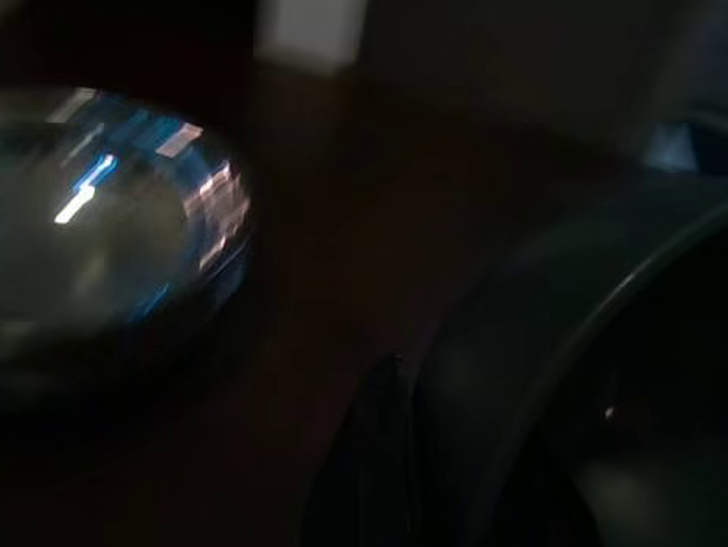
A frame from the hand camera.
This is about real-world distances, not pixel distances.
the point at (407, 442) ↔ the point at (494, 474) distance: 14 millimetres
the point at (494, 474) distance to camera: 66 millimetres
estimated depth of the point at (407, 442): 77 millimetres
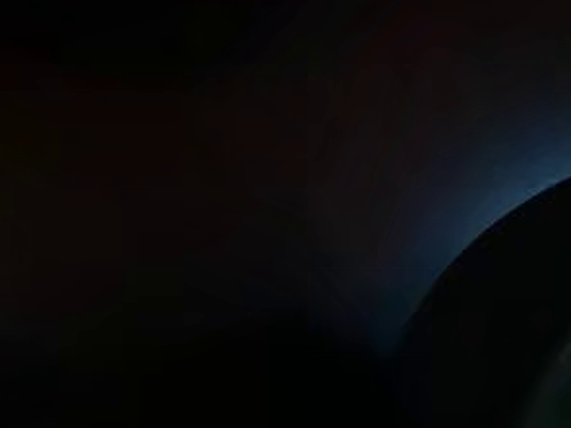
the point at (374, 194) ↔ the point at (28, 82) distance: 64 millimetres
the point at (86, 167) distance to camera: 132 millimetres
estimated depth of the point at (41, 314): 127 millimetres
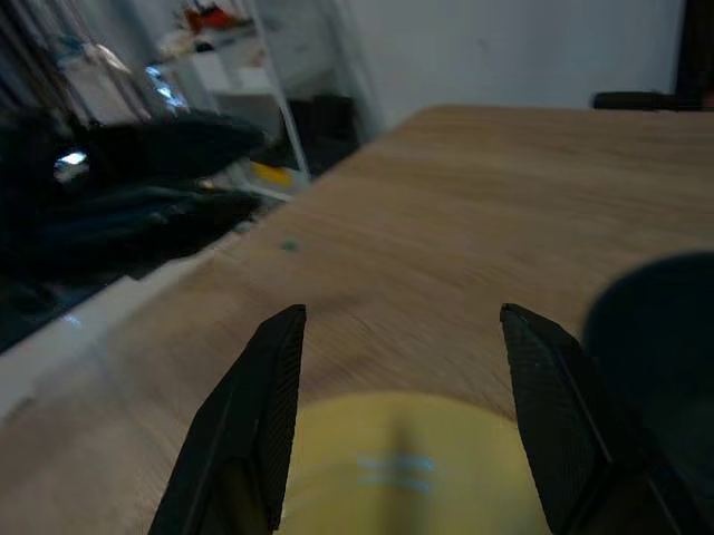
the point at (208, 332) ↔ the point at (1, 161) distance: 176 millimetres
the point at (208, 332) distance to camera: 298 millimetres
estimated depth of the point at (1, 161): 142 millimetres
